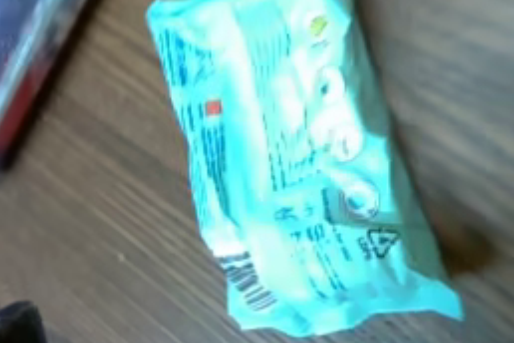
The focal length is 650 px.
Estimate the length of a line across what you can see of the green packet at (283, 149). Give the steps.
Actual span ≈ 6.7 cm
Edges: (190, 179), (389, 116)
Span in the image = sqrt((389 - 190)^2 + (179 - 116)^2) = 209 px
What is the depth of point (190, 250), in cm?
24.3
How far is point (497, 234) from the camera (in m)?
0.201
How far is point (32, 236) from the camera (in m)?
0.273
